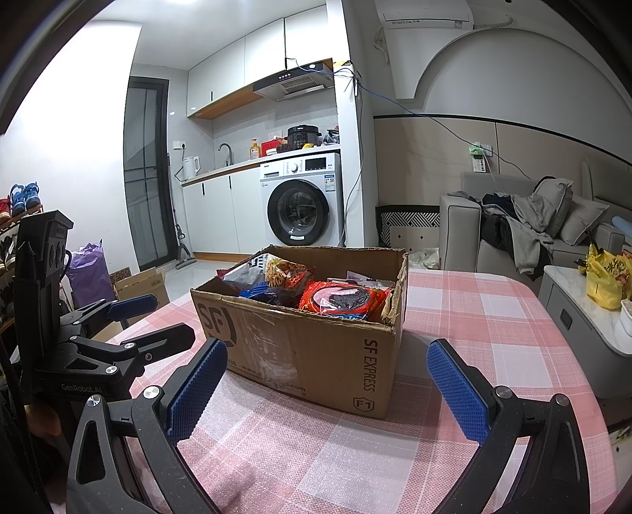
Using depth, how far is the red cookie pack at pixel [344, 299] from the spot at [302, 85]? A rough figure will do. Roughly 2.6 meters.
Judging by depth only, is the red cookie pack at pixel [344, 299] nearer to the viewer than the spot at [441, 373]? nope
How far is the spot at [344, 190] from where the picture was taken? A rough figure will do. It's 1.8 meters away.
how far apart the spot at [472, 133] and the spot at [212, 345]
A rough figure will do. About 2.4 meters, straight-line.
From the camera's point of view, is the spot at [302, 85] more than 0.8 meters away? yep
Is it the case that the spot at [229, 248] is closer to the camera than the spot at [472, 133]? nope
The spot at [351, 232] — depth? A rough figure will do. About 1.9 meters from the camera.
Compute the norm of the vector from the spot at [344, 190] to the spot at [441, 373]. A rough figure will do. It's about 1.8 meters.
